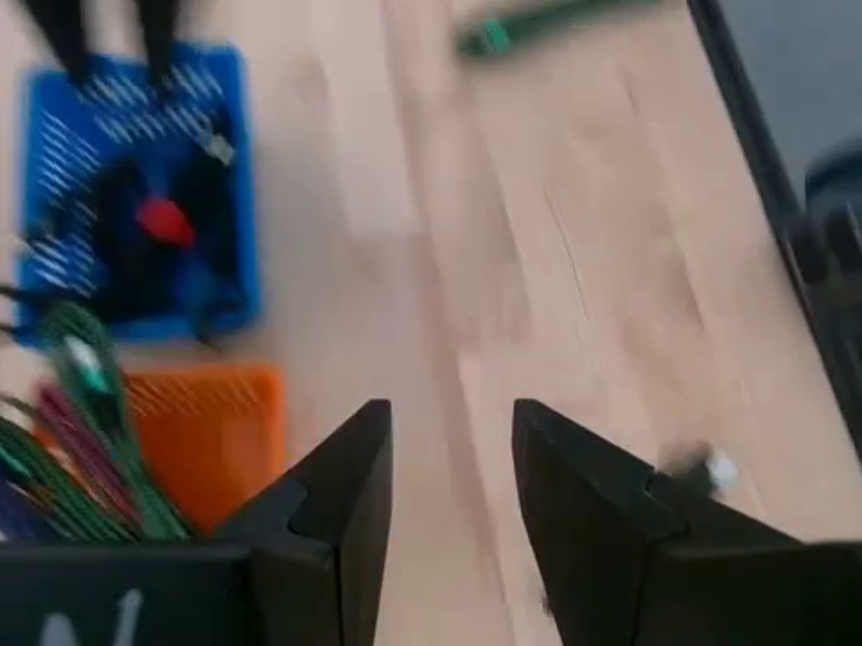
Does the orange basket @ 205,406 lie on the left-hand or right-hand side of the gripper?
left

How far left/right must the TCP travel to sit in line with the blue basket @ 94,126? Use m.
0.189 meters to the left

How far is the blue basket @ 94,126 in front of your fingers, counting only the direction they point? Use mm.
254 millimeters

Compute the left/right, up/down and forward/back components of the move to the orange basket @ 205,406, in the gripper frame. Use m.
0.108 meters to the left, 0.079 meters down and 0.159 meters forward

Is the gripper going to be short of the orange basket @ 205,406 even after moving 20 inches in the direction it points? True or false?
false

